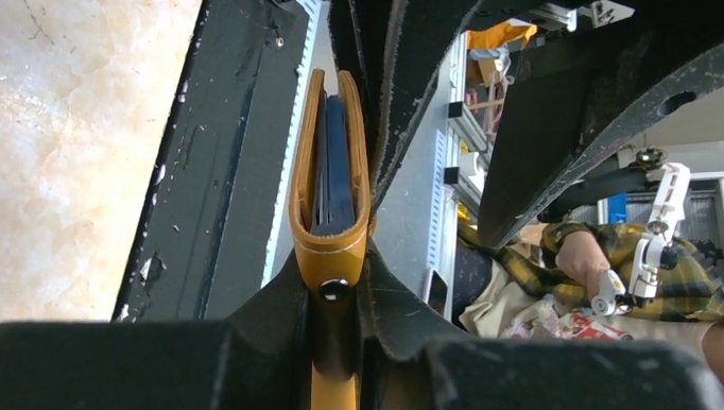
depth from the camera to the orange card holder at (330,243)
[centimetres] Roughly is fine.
Close to 9 cm.
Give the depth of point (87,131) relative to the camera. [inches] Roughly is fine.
Maybe 10 in.
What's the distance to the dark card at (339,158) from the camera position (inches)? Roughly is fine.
It's about 5 in away.
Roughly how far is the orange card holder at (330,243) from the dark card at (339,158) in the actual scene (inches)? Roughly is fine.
Straight line: 1 in.
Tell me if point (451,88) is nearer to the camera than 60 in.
yes
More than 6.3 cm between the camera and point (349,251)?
yes
